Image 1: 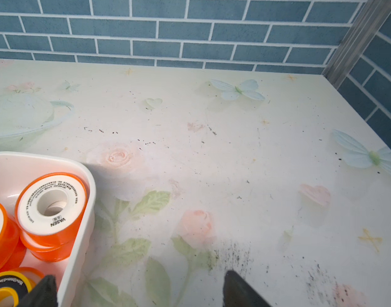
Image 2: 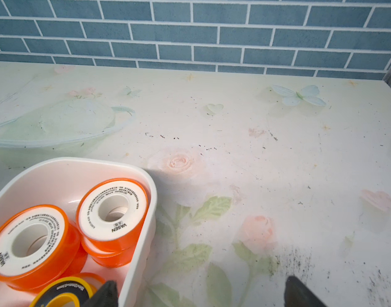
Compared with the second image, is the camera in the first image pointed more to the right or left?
right
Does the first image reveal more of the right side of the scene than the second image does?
yes
